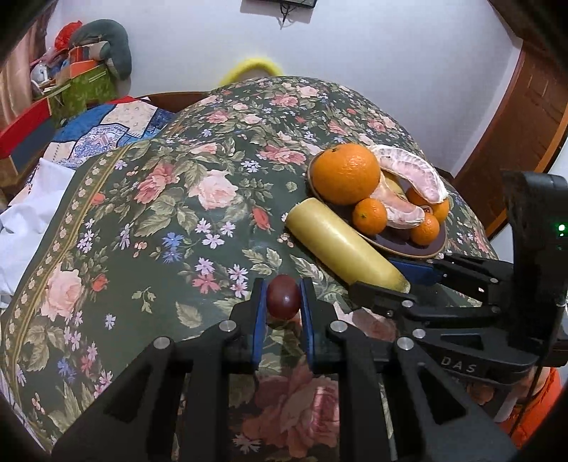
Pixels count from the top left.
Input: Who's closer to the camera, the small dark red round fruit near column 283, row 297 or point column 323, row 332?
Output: point column 323, row 332
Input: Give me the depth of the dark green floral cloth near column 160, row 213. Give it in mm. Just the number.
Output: 158
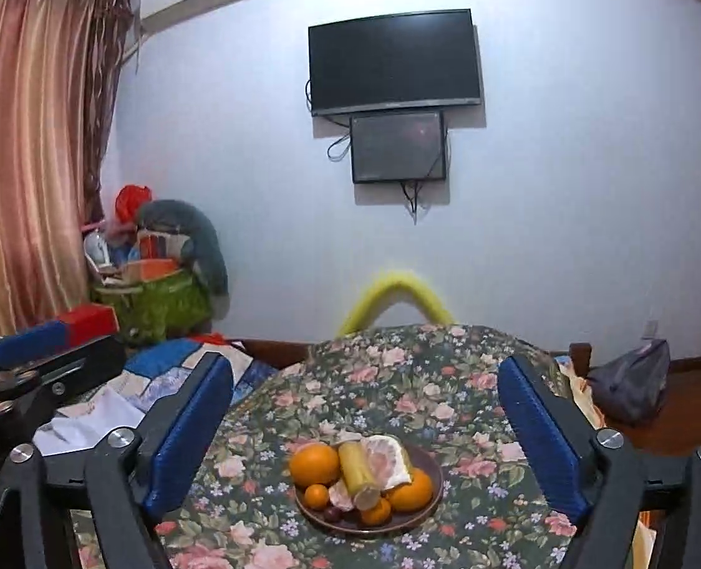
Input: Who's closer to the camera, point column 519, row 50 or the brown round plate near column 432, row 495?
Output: brown round plate near column 432, row 495
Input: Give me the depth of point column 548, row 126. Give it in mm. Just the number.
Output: 1372
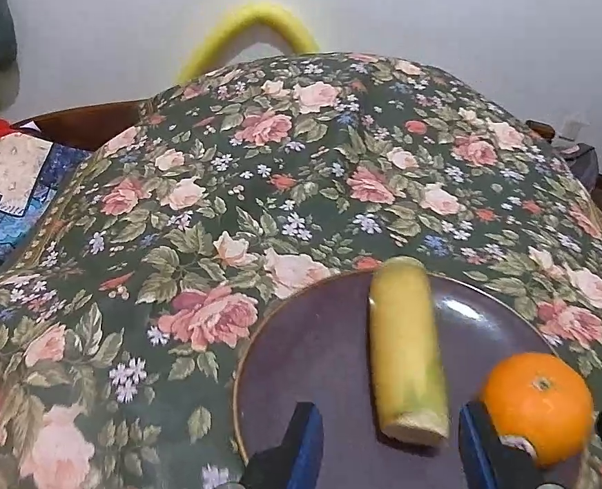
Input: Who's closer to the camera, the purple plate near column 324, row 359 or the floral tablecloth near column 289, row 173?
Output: purple plate
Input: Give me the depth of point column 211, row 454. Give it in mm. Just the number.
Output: 186
